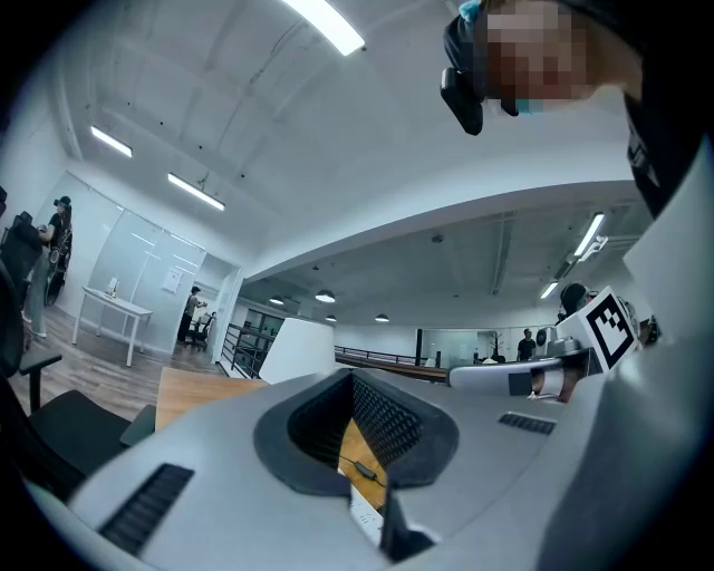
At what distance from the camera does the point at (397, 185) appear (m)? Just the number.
1.632
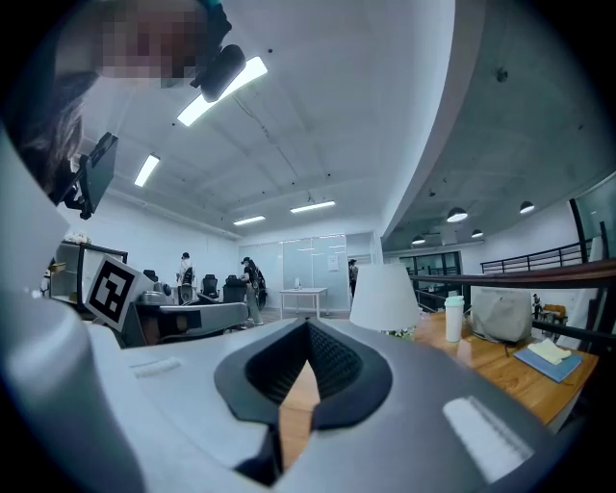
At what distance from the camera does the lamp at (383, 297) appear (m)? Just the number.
0.333
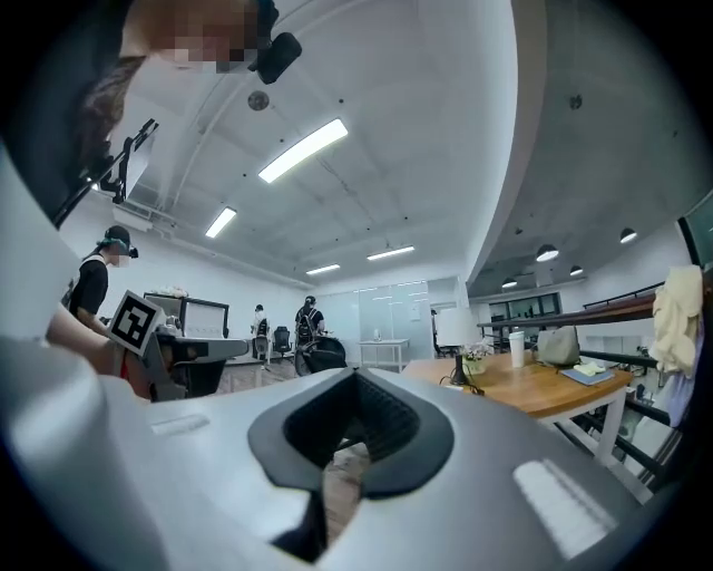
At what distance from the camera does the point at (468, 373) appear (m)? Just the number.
0.732
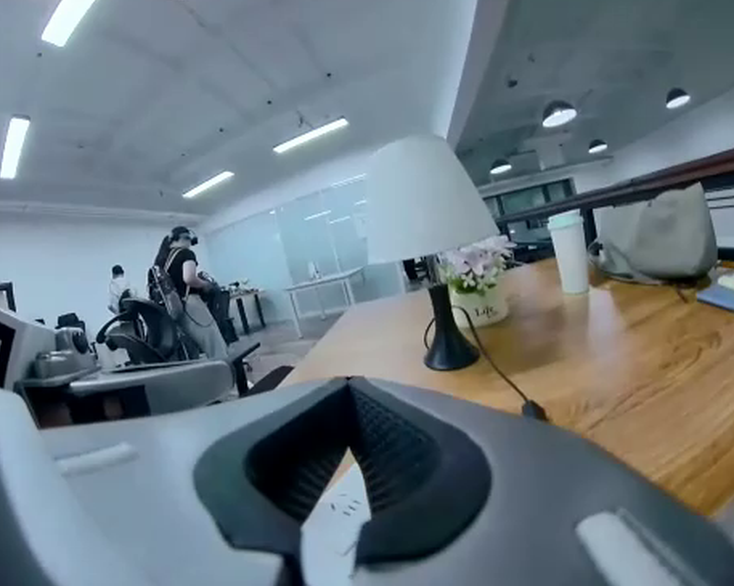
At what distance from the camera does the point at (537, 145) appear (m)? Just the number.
4.686
